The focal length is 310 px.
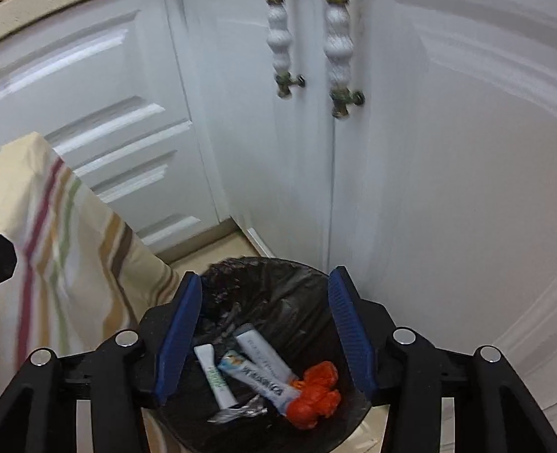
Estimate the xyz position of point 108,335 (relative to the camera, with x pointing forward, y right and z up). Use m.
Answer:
(0.281, -0.181, -0.122)

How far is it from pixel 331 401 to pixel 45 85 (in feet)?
2.220

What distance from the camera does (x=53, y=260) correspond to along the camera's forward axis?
0.232m

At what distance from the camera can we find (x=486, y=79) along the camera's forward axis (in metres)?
0.135

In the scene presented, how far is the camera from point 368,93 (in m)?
0.229

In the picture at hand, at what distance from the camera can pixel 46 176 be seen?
0.267 metres

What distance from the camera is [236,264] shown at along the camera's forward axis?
0.417 metres

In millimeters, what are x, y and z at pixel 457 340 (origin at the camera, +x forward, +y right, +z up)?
(259, 182, -119)

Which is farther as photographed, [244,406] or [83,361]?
[244,406]

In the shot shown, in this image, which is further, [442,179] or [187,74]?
[187,74]

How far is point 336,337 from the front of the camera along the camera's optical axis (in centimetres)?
37.5

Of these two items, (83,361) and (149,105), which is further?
(149,105)

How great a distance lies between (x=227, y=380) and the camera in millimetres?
373

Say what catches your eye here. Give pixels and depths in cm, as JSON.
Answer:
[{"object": "crumpled orange wrapper", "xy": [315, 396], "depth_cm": 34.2}]

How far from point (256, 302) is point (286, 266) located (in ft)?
0.225

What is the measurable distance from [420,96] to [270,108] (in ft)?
0.730

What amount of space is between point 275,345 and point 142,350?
13.94 inches

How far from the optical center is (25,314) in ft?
0.532
